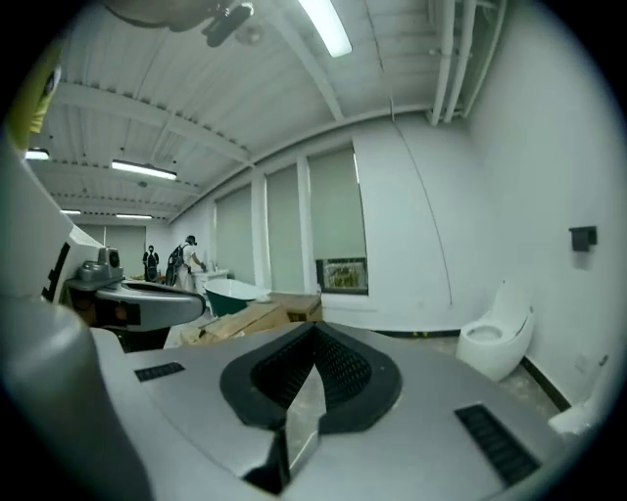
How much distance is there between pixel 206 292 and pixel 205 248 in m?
1.668

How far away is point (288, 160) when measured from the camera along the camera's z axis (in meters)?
2.166

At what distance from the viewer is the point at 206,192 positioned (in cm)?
291.2

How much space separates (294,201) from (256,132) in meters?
1.222

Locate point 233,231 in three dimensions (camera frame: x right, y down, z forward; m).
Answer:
(-1.646, -0.386, 2.790)

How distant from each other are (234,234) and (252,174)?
1.217 metres

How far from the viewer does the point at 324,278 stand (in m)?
2.091

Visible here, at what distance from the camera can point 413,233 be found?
142.5 cm

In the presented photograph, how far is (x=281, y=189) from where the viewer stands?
2296 millimetres

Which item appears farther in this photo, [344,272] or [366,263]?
[344,272]

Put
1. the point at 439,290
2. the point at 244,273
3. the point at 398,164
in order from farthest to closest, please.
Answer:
the point at 244,273
the point at 398,164
the point at 439,290

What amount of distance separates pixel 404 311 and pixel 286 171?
8.571ft

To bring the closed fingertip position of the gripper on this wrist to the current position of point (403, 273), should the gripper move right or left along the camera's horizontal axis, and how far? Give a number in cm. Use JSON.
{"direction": "right", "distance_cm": 97.7}

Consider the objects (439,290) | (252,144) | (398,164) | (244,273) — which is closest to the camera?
(439,290)

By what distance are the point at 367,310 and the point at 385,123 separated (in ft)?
7.903

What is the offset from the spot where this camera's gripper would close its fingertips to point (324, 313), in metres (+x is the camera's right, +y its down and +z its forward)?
(0.142, 0.786, 1.764)

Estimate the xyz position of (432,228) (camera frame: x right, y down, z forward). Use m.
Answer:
(1.258, -0.234, 1.331)

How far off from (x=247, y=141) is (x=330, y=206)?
172.7 centimetres

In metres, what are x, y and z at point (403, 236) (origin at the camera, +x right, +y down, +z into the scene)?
(0.967, -0.154, 1.478)

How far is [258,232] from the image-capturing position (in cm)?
237.7

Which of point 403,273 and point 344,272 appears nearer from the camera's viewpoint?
point 403,273

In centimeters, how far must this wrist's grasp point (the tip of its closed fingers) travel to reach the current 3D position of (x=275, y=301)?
155.8

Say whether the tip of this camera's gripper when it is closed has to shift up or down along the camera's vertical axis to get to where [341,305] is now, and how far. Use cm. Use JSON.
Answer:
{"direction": "down", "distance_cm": 64.2}

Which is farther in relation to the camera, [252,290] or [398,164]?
[252,290]

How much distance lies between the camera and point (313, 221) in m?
2.102

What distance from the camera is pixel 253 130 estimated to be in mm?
1732

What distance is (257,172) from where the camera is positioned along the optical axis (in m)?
2.409
